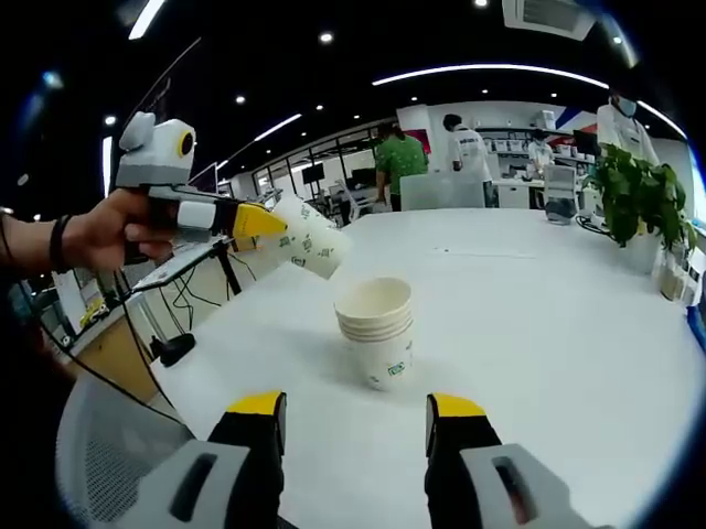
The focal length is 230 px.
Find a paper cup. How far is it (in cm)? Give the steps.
Pixel: (312, 243)
Edges: (290, 260), (321, 215)
Size in the image = √((321 - 290)² + (260 - 215)²) = 55 px
True size ≈ 5.5 cm
Depth = focal length · true size / size in the image = 230 · 5.5 / 55 = 23.0 cm
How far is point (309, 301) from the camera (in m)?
0.465
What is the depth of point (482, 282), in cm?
38.4
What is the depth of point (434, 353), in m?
0.268
